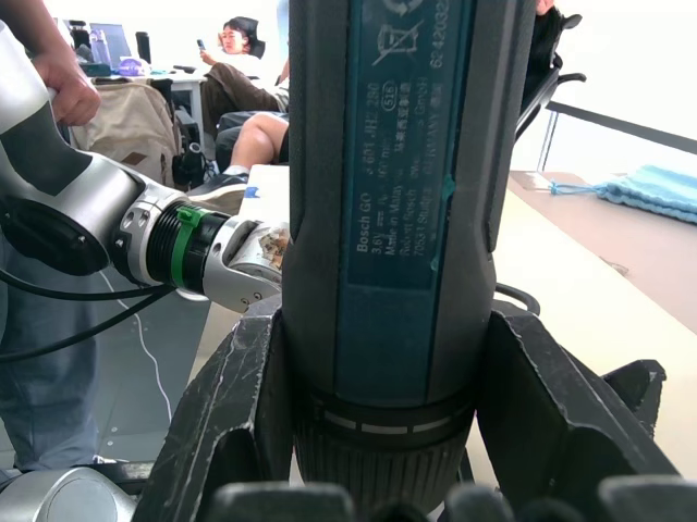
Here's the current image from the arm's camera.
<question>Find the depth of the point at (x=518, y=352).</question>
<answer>Approx. 0.067 m</answer>
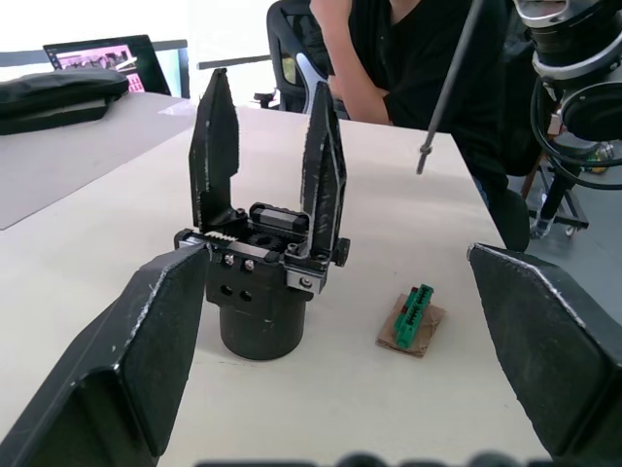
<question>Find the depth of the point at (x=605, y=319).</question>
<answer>Approx. 0.063 m</answer>
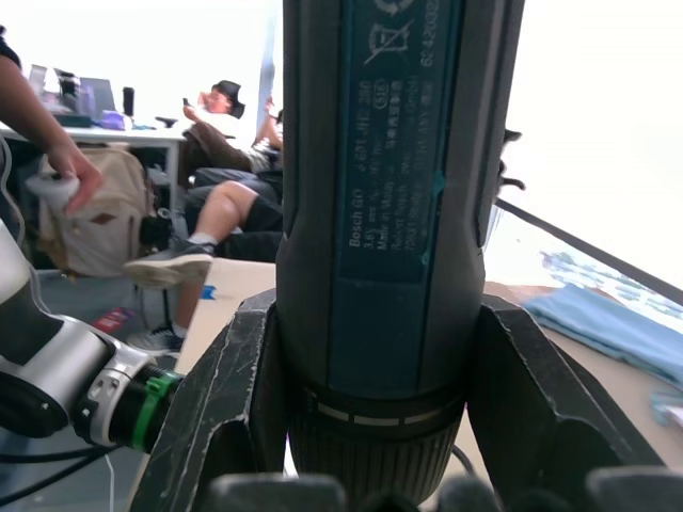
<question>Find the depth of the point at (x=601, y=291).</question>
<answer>Approx. 0.849 m</answer>
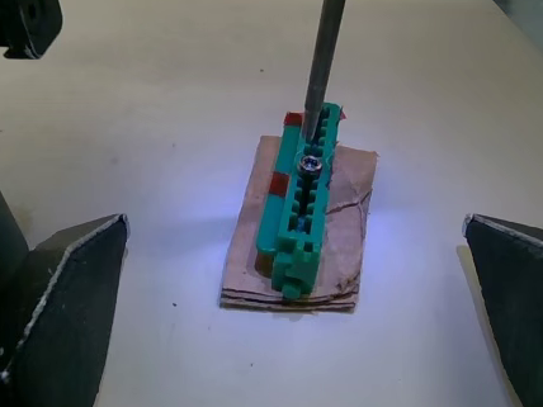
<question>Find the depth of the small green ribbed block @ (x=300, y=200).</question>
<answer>Approx. 0.093 m</answer>
